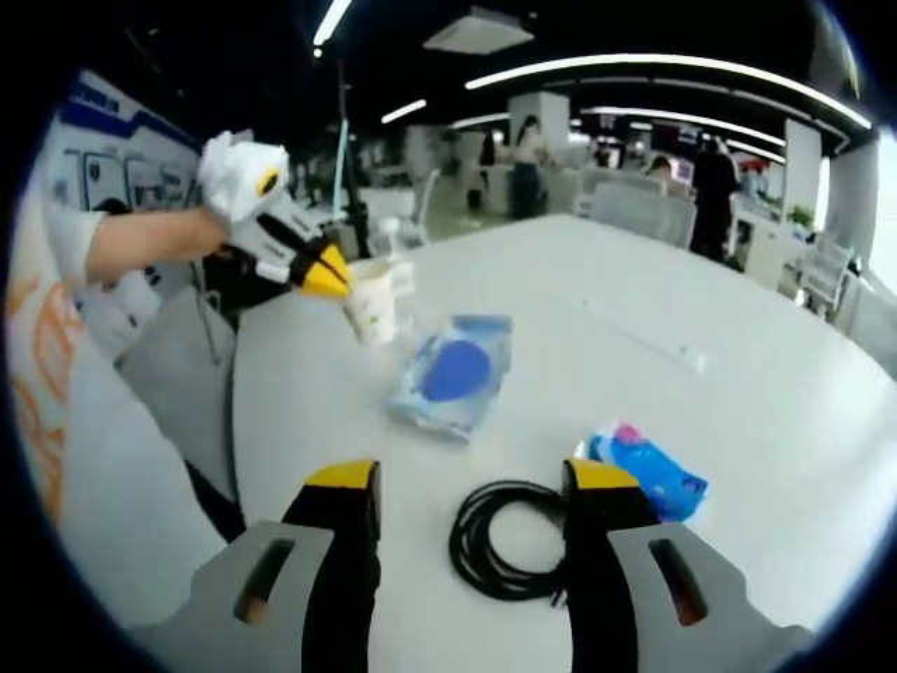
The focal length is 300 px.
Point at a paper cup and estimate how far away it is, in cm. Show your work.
Location: (369, 307)
Edges: (343, 306), (394, 301)
Span in the image = sqrt((394 - 343)^2 + (306 - 301)^2) = 51 px
Actual span: about 5.6 cm
Depth = focal length * actual span / span in the image = 300 * 5.6 / 51 = 32.9 cm
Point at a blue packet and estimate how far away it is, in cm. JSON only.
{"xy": [453, 377], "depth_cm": 36.4}
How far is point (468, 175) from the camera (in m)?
4.444
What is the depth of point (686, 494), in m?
0.170
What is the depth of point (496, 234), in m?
0.898
